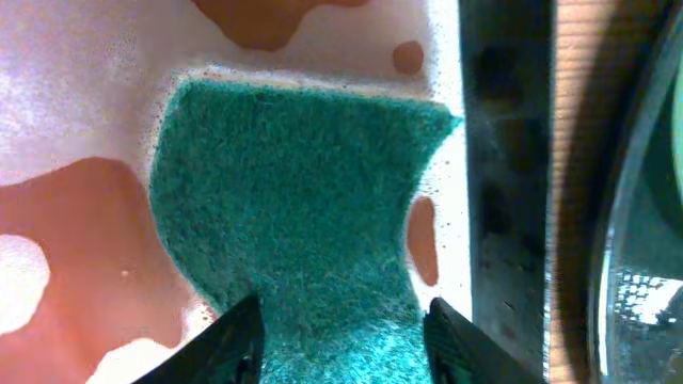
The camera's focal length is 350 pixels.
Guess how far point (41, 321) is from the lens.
9 centimeters
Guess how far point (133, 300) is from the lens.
10 centimeters
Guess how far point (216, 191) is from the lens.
9 centimeters
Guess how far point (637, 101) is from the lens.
11 centimeters
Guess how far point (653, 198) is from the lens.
12 centimeters
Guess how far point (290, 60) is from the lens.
9 centimeters
